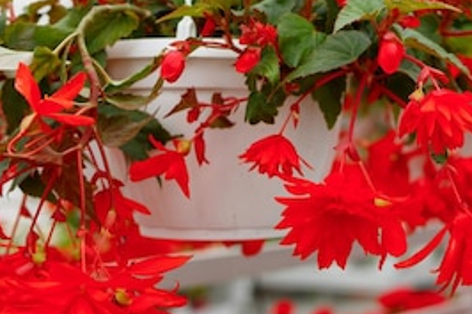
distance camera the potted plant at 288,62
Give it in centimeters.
135.7 cm
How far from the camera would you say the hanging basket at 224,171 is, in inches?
56.5 in
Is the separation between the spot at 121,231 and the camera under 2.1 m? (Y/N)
Y
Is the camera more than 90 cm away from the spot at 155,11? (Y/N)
Y
